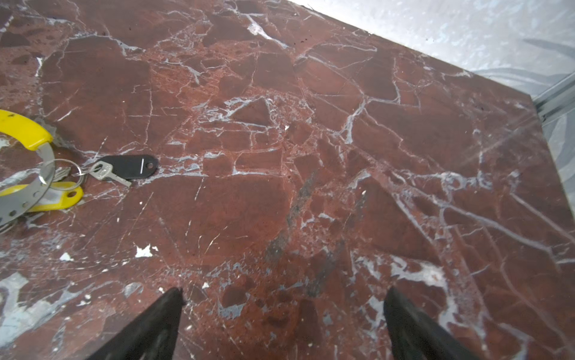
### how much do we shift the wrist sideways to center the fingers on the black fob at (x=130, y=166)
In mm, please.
128 mm to the left

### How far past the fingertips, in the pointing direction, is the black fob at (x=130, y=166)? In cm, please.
10.2 cm

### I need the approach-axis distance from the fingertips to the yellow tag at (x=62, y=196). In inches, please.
3.0 in

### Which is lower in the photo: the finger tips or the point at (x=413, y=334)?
The point at (x=413, y=334)

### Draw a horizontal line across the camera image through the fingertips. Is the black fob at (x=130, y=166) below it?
No

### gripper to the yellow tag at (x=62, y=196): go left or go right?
Left

